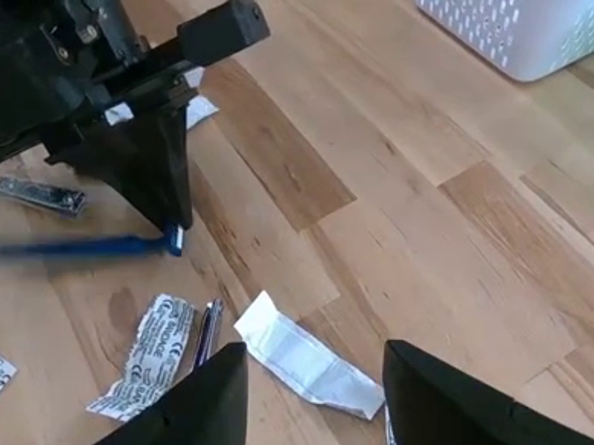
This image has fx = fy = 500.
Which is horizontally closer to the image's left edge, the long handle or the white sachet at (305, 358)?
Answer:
the long handle
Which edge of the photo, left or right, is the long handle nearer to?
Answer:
left
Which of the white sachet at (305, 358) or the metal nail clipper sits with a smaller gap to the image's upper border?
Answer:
the metal nail clipper
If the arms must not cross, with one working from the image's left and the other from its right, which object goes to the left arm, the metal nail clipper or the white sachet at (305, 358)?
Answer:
the metal nail clipper
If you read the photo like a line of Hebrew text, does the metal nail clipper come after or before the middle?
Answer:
after
